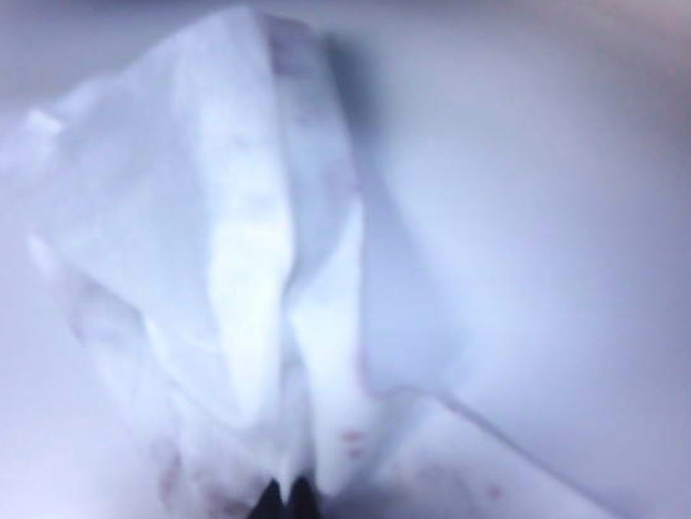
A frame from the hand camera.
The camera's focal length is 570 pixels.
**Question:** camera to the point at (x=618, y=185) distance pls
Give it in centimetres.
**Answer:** 11.0cm.

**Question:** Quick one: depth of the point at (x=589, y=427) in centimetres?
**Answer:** 10.2cm.

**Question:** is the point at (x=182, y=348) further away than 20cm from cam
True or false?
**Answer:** False.

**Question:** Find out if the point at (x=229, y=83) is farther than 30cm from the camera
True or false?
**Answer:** False.

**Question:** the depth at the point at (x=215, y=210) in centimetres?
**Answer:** 12.1cm.

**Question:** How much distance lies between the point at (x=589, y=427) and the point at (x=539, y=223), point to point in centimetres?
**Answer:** 3.8cm.

